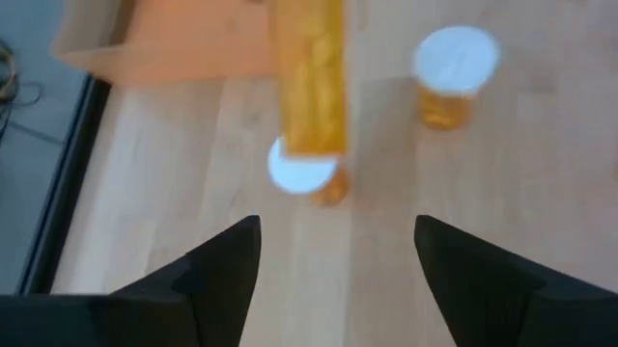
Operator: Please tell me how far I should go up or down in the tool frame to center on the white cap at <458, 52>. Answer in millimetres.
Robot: Go 62 mm up.
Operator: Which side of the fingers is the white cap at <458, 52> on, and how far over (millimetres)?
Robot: It's 76 mm to the right.
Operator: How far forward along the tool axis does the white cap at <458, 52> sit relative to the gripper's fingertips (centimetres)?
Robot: Around 10.2 cm to go.
